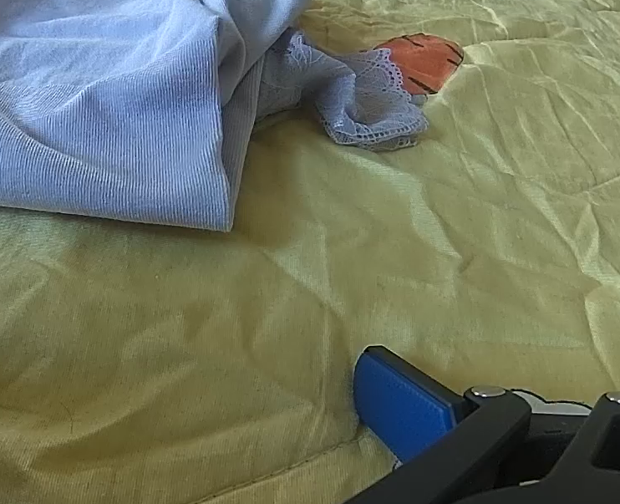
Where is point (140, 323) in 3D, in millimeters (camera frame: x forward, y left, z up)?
(149, 41, -18)

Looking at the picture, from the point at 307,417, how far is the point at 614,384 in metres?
0.092

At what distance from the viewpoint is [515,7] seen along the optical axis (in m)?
0.415

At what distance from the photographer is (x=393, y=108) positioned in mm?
249

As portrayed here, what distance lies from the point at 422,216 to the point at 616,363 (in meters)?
0.080

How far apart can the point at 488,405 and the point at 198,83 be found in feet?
0.440

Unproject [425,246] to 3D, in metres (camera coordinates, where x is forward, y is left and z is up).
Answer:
(0.194, -0.037, 0.001)

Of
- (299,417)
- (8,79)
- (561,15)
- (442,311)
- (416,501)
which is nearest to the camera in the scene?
(416,501)

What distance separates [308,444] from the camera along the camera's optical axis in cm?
13.9

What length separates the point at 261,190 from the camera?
0.653ft

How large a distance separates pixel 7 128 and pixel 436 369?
13.9 cm

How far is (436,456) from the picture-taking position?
0.077 metres

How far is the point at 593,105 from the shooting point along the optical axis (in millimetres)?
307

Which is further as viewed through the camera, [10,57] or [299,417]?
[10,57]

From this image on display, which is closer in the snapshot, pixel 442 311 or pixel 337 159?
pixel 442 311

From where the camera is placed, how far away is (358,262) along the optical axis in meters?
0.183

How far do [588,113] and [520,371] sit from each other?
191 mm

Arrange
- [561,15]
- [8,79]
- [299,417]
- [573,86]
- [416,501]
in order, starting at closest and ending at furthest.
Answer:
[416,501] < [299,417] < [8,79] < [573,86] < [561,15]

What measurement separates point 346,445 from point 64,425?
0.210ft

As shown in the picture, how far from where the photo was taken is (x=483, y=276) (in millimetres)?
187

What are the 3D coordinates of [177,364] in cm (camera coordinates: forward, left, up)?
(14.4, 3.1, -2.7)

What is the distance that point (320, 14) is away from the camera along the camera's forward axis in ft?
1.106

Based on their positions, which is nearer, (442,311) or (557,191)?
(442,311)
